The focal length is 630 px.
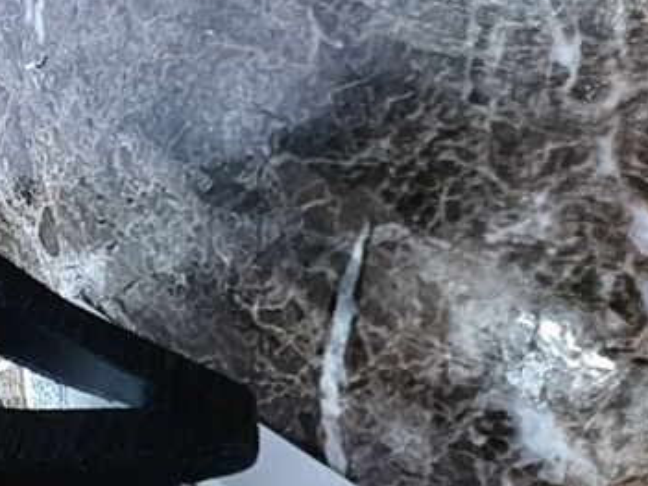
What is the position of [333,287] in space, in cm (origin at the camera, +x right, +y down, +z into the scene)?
(0.1, 0.7, 9.8)

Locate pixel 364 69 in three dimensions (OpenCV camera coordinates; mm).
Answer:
(6, -24, 85)

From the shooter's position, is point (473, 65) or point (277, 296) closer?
point (473, 65)

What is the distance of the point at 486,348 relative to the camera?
8.0 cm

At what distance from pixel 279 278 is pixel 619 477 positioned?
0.063m

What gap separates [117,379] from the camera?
0.083 meters

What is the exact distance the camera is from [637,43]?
0.194ft

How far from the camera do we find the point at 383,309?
3.62 inches

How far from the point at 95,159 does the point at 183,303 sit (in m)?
0.046

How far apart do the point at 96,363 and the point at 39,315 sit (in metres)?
0.012

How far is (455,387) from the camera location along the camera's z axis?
0.278ft

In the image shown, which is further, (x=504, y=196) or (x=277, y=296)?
(x=277, y=296)

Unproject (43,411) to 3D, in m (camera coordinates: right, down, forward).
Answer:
(-0.034, 0.020, 0.069)

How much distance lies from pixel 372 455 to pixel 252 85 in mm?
64

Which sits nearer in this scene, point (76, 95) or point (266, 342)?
point (266, 342)

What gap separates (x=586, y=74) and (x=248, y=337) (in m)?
0.077

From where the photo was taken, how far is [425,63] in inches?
3.08

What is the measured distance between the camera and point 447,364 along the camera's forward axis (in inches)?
3.35

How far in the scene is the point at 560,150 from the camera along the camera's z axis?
68 millimetres

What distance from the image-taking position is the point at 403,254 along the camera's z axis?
0.087 metres

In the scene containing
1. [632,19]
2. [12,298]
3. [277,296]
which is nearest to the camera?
[632,19]

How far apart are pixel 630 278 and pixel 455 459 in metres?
0.038

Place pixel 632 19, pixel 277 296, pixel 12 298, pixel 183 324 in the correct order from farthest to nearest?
pixel 183 324 → pixel 277 296 → pixel 12 298 → pixel 632 19
